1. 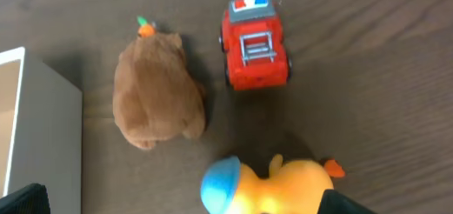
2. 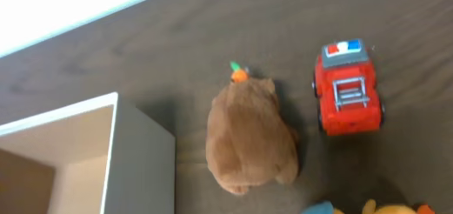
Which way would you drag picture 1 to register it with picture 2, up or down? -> Down.
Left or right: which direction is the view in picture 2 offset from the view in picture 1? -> Left.
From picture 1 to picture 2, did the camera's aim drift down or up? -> Up.
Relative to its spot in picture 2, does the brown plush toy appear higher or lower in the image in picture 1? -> Higher.
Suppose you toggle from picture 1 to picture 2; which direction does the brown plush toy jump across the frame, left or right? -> Right.
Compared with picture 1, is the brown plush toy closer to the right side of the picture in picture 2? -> Yes.
